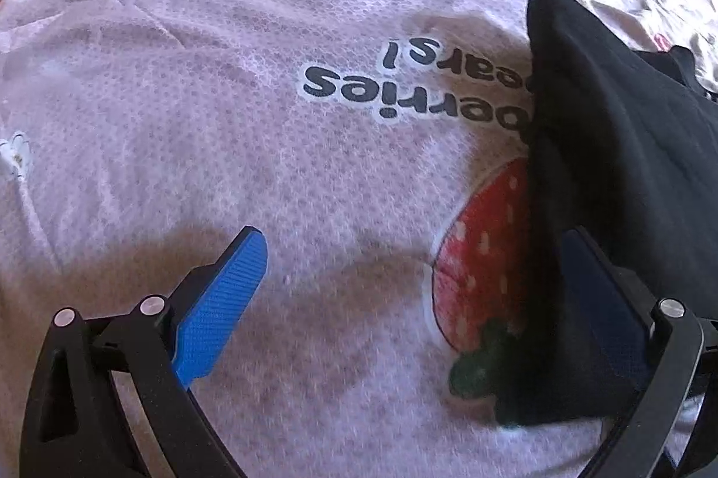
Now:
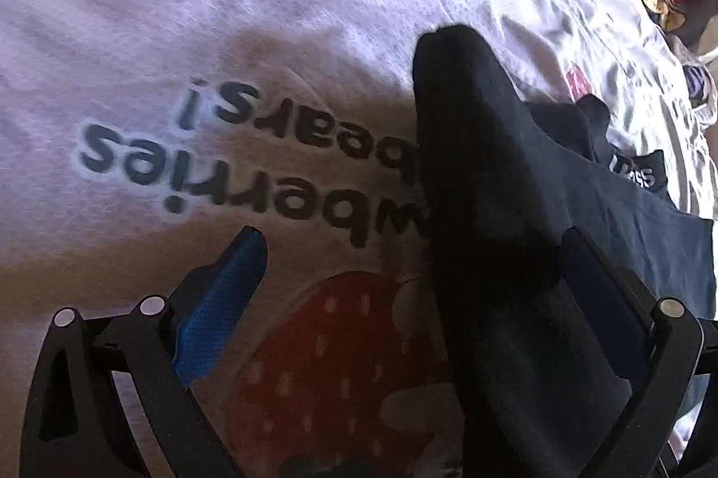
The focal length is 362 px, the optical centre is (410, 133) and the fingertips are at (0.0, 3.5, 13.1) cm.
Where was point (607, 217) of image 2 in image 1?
[710, 129]
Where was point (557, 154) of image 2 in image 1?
[654, 75]
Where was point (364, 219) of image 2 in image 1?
[526, 125]
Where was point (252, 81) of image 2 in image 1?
[432, 37]
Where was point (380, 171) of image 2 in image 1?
[531, 96]
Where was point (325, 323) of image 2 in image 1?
[512, 195]
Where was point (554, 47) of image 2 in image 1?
[639, 18]
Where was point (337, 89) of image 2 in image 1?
[487, 46]
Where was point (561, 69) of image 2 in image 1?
[649, 34]
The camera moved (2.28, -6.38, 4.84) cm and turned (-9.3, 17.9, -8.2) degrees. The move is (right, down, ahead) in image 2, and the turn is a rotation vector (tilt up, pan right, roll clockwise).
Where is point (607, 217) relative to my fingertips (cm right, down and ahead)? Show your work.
In image 1: (710, 129)
Lens distortion: large, but it mostly cancels out here
With the camera's turn undone = (710, 129) rotated by (9.3, -17.9, 8.2) degrees = (557, 104)
Parallax in y = 104 - 217 = -113 px
Pixels from centre = 104 - 133 = -29 px
Depth = (focal length · move down - pixels from centre · move ahead) / parallax = (362 · (-6.38) - (-29) · 4.84) / (-113) = (-2309.56 - (-140.36)) / (-113) = -2169.2 / (-113) = 19.2 cm
Right of the camera ≈ 11.9 cm
Down from the camera ≈ 5.1 cm
Offset = (right, down, depth) - fingertips = (11.9, 5.1, 19.2) - (0.0, 3.5, 13.1) = (11.9, 1.6, 6.1) cm
Would closing now pinch that exact spot? no
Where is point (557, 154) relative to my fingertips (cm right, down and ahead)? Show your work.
In image 1: (654, 75)
Lens distortion: large, but it mostly cancels out here
With the camera's turn undone = (654, 75) rotated by (9.3, -17.9, 8.2) degrees = (528, 50)
Parallax in y = 50 - 154 = -104 px
Pixels from centre = 50 - 133 = -83 px
Depth = (focal length · move down - pixels from centre · move ahead) / parallax = (362 · (-6.38) - (-83) · 4.84) / (-104) = (-2309.56 - (-401.72)) / (-104) = -1907.84 / (-104) = 18.3 cm
Right of the camera ≈ 8.0 cm
Down from the camera ≈ 1.2 cm
Offset = (right, down, depth) - fingertips = (8.0, 1.2, 18.3) - (0.0, 3.5, 13.1) = (8.0, -2.3, 5.2) cm
Would closing now pinch that exact spot? no
